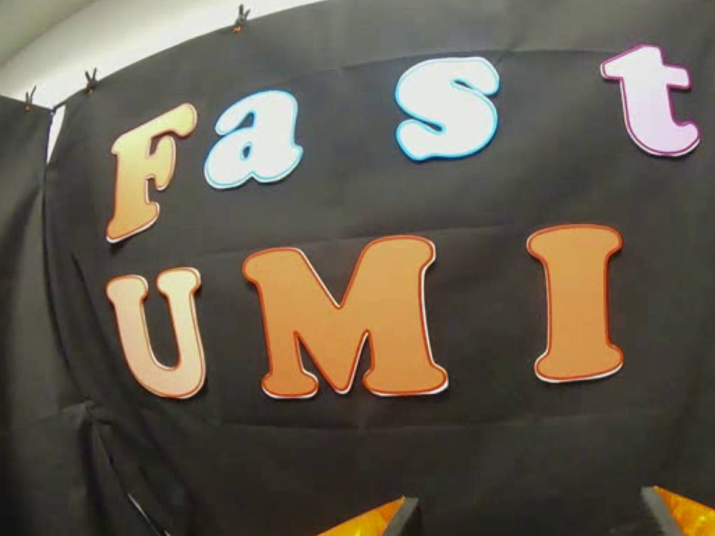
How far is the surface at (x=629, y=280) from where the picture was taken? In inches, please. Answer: About 26.8 inches
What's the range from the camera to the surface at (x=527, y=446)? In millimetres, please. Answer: About 713 millimetres
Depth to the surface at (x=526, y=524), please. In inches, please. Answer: About 27.5 inches
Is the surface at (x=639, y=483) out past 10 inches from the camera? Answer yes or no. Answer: Yes
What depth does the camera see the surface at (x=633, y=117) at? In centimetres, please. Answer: About 69.6 centimetres
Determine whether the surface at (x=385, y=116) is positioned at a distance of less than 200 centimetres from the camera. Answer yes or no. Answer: Yes
